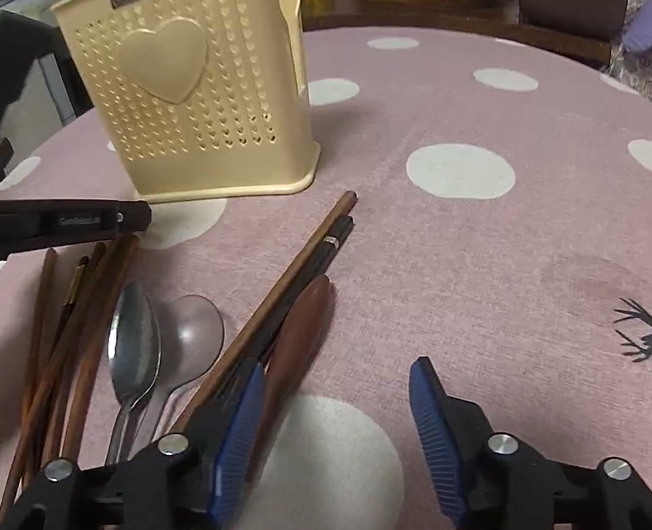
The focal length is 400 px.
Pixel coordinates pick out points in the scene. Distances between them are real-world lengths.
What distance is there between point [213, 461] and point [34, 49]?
Estimated: 6.6 inches.
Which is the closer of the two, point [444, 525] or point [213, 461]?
Point [213, 461] is closer to the camera.
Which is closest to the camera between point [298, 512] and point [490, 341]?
Point [298, 512] is closer to the camera.
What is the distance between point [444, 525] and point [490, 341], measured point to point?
Around 3.0 inches, point to point.
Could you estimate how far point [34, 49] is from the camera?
Somewhere near 4.5 inches.
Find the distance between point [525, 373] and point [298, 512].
About 3.9 inches, straight-line.
